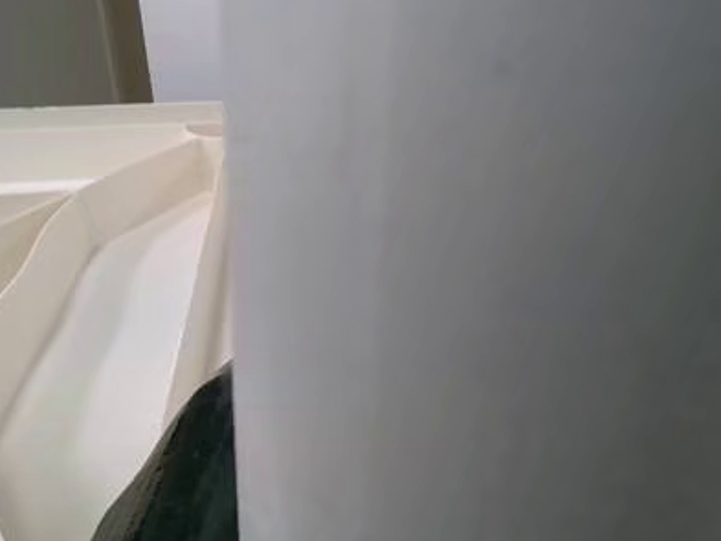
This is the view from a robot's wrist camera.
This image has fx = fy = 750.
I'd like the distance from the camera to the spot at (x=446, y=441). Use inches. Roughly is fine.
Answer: 2 inches.
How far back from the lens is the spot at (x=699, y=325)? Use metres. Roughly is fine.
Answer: 0.05 metres.
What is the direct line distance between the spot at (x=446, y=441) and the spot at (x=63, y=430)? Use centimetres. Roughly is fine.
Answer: 24 centimetres.
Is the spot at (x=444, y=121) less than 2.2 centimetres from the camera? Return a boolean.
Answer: False
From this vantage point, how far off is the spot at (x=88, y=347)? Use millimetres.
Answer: 309 millimetres.
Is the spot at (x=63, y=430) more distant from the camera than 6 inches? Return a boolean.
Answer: True
